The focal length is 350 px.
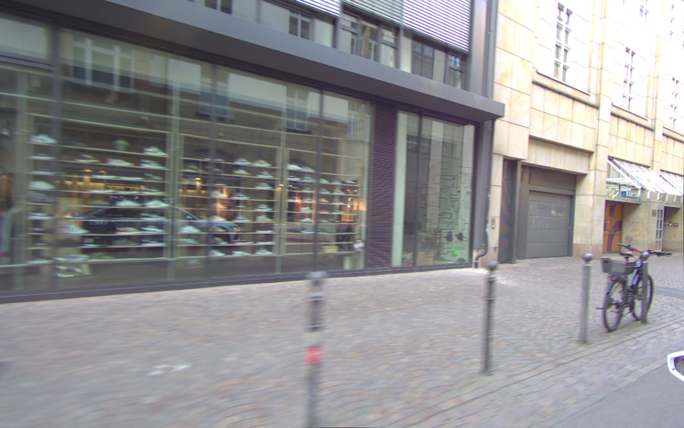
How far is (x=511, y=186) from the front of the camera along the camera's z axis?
10855mm

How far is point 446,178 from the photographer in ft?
34.1

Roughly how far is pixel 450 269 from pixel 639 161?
1286 centimetres

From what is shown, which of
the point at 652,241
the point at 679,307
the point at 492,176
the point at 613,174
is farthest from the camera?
the point at 652,241

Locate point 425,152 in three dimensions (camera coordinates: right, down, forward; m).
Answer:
(2.57, -1.95, 11.11)

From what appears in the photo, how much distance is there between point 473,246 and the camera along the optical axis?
31.6 ft

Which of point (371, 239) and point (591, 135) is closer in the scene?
point (371, 239)

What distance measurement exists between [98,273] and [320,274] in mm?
3768

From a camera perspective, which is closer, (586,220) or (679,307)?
(679,307)

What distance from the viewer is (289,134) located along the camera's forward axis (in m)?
11.9

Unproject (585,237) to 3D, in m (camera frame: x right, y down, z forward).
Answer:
(9.06, 0.76, 13.18)

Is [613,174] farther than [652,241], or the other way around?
[652,241]

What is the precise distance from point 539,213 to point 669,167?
10675 mm

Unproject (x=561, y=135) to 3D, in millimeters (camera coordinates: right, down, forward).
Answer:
(7456, -2663, 12024)

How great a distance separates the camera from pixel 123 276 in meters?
5.40

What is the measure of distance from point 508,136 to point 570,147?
413cm

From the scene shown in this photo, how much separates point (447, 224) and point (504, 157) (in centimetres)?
285

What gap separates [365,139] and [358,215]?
162 cm

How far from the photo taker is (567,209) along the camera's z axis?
45.2 ft

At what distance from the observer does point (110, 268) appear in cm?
524

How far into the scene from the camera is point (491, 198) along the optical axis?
999cm

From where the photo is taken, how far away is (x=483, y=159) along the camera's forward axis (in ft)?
31.0

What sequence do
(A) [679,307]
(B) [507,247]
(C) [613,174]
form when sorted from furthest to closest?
1. (C) [613,174]
2. (B) [507,247]
3. (A) [679,307]
